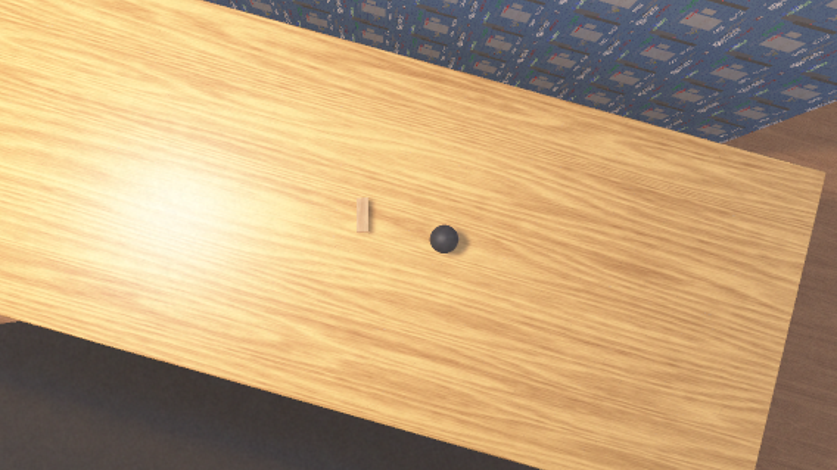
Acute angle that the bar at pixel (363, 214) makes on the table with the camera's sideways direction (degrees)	89
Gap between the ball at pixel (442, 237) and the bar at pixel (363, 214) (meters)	0.12
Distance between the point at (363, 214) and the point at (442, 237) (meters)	0.17
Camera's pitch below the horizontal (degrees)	83
